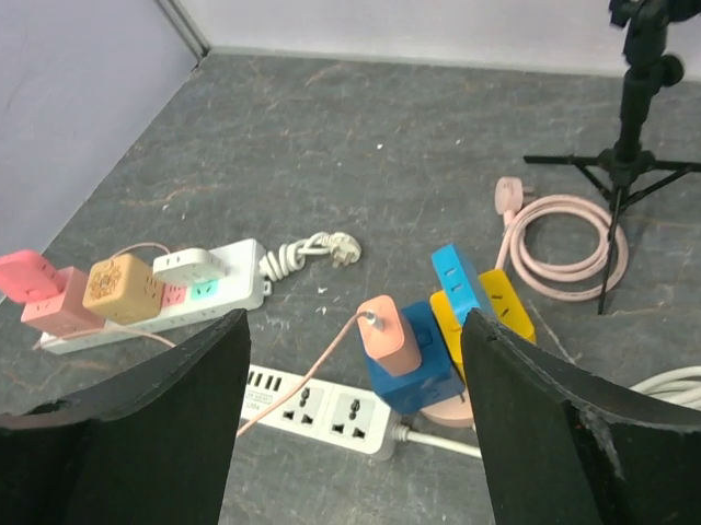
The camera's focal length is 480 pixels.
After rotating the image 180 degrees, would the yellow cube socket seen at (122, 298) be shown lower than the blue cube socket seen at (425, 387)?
Yes
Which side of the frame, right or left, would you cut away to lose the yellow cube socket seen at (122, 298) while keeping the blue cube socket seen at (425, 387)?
Left
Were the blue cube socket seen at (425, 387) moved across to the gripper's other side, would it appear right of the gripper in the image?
No
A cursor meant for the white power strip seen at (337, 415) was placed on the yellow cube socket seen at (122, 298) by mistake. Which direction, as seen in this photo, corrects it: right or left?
Right
